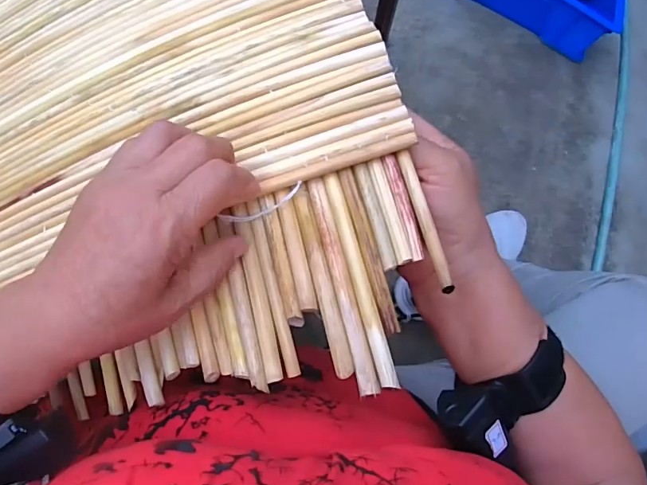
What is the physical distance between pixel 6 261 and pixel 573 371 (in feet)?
1.287

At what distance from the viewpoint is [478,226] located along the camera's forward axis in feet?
0.918

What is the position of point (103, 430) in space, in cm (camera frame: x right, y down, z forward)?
(-13.9, 12.1, 27.5)

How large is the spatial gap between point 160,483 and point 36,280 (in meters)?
0.109

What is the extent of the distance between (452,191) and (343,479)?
0.163 m

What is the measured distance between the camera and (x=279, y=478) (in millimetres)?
206

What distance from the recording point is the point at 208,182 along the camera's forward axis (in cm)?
21.2

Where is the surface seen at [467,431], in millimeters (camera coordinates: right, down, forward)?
(84, 106, 257)

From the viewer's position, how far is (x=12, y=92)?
12.51 inches

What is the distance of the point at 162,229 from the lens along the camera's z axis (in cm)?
19.8

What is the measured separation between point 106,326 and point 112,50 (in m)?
0.212

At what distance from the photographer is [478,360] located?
28.6 cm

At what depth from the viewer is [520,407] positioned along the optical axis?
27.8 cm

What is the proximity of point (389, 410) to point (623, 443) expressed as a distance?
0.176 m

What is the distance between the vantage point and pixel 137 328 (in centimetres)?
21.3

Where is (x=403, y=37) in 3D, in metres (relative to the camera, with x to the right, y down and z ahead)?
(0.156, -0.390, 0.870)

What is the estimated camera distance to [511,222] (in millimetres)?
789
